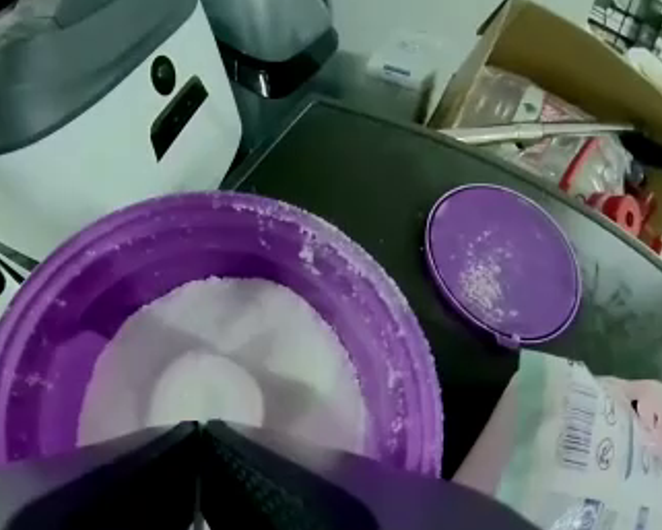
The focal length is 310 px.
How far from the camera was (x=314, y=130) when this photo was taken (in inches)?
14.93

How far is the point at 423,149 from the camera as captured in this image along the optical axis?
374 millimetres

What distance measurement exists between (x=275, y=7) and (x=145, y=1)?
0.537m

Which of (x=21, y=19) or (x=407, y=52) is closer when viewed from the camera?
(x=21, y=19)

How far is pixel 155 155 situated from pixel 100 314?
0.316 metres

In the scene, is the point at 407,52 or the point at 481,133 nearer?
the point at 481,133

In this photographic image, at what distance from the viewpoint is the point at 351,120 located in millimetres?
393

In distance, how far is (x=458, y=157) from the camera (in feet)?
1.220

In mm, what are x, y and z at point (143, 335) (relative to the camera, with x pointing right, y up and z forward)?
(-99, -39, 145)

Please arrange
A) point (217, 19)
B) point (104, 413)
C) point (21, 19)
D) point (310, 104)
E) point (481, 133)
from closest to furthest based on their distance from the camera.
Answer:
point (104, 413) → point (21, 19) → point (310, 104) → point (481, 133) → point (217, 19)

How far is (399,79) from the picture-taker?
2.577 ft

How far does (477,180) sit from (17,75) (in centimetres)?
49.2

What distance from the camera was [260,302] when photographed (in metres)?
0.153

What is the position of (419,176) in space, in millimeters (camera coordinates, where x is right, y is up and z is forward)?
(99, 95, 352)

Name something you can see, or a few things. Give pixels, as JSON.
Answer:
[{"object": "pale round scoop bowl", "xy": [209, 378]}, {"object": "detergent bag", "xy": [584, 454]}]

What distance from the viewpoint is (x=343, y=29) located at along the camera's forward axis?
996 mm

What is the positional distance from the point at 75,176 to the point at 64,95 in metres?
0.094

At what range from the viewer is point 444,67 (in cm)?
86.5
